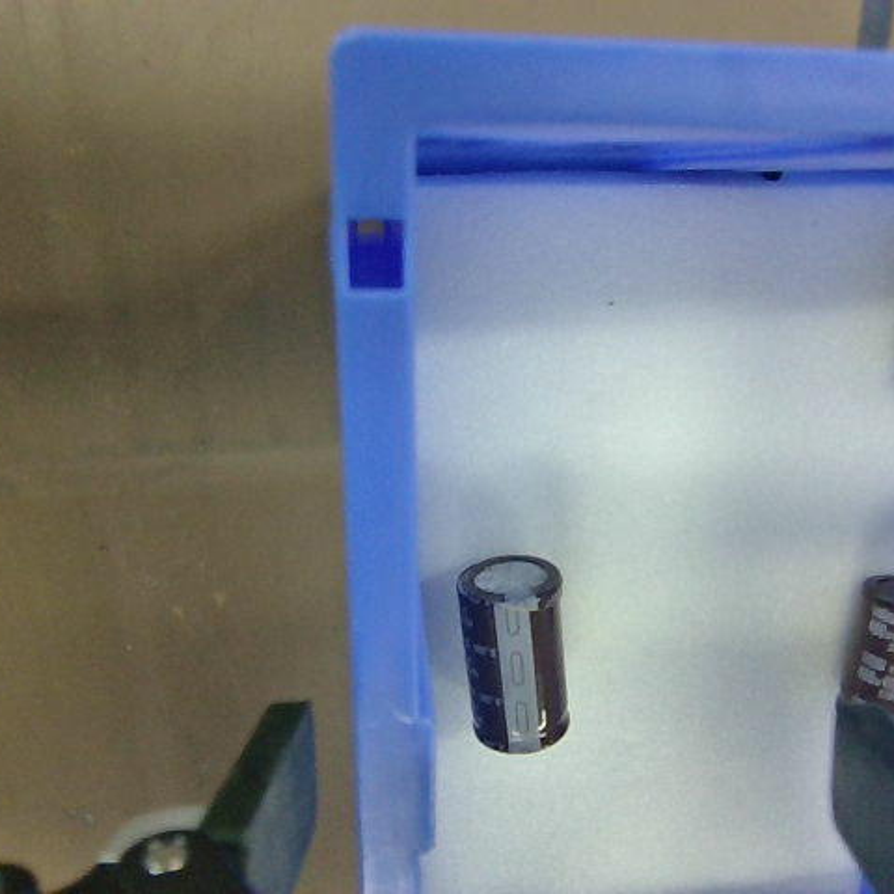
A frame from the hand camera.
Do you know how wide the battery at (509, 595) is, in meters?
0.028 meters.
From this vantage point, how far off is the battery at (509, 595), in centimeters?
25.0 centimeters.
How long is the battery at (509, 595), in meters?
0.059 meters.
